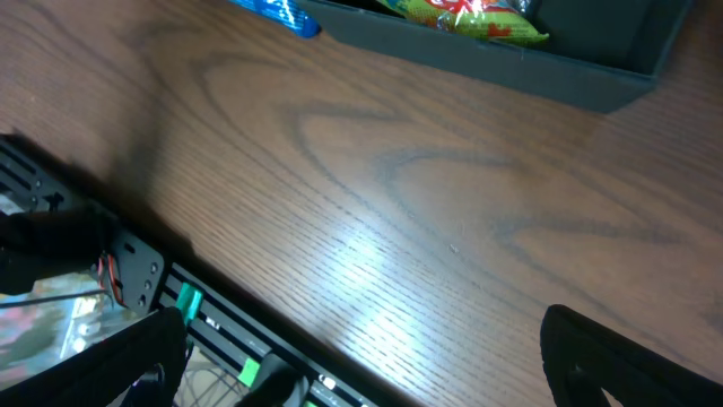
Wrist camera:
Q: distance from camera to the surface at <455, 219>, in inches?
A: 10.9
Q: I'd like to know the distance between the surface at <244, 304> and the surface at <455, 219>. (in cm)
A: 20.5
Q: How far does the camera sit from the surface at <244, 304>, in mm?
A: 336
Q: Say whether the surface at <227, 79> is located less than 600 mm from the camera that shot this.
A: Yes.
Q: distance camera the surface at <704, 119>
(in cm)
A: 22.3
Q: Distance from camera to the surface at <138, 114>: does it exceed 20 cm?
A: Yes.
